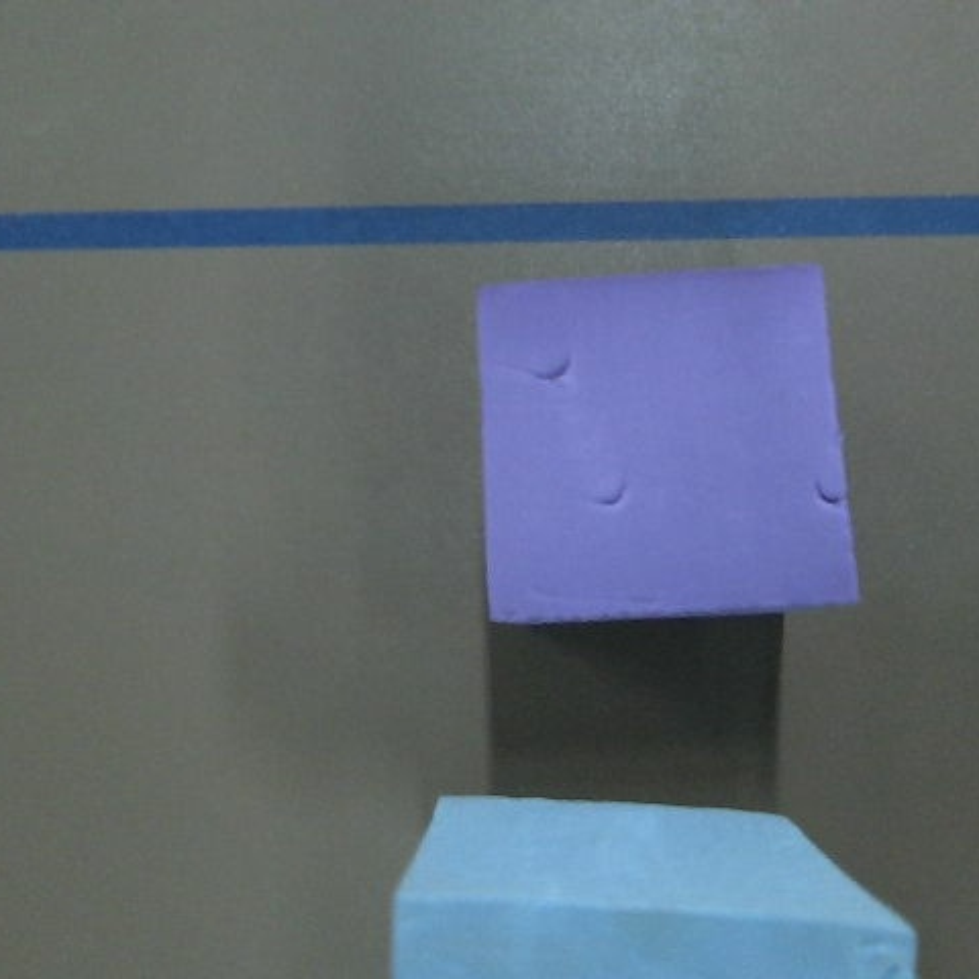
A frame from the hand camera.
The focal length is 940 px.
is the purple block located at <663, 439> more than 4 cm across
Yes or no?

yes

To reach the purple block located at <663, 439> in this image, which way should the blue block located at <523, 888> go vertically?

up

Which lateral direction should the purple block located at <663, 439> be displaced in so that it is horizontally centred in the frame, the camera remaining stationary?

left

